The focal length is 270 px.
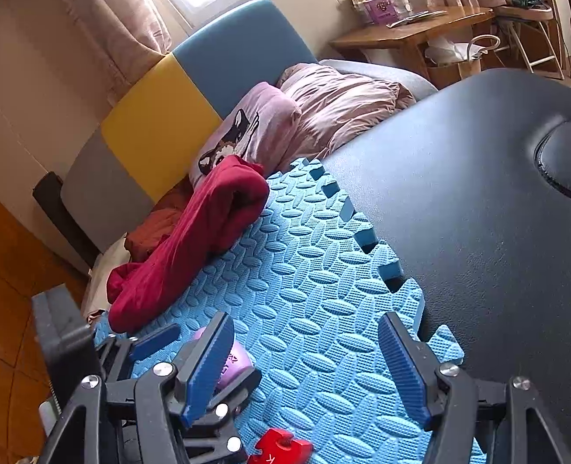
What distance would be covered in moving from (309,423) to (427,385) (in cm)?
13.1

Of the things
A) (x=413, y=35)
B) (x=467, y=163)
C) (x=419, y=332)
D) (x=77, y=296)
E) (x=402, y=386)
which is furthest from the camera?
(x=77, y=296)

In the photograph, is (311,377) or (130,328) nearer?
(311,377)

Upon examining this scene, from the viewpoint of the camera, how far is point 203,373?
0.261ft

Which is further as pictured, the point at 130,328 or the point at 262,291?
the point at 130,328

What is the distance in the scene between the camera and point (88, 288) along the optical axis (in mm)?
801

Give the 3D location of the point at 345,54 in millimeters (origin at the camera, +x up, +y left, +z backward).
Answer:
(755, -236, -933)

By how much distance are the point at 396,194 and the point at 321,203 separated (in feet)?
0.28

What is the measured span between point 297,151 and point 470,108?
316 mm

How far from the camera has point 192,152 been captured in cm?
84.9

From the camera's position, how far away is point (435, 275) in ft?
0.58

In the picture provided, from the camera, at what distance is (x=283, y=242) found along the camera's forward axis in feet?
0.96

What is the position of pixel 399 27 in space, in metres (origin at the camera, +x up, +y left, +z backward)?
(0.723, -0.376, -0.672)

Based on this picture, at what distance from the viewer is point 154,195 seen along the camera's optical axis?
90.2 centimetres

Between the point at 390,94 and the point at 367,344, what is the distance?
419 millimetres

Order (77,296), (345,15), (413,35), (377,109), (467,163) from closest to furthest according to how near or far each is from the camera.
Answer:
(467,163) < (377,109) < (413,35) < (345,15) < (77,296)

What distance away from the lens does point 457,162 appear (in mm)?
240

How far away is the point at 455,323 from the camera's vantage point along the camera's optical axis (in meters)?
0.15

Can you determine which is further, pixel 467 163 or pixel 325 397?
pixel 467 163

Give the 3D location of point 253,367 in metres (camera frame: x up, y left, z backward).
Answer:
(-0.100, 0.025, -0.180)

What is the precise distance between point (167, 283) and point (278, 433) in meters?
0.24

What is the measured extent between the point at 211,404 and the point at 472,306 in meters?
0.19

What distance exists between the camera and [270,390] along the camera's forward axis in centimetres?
18.6
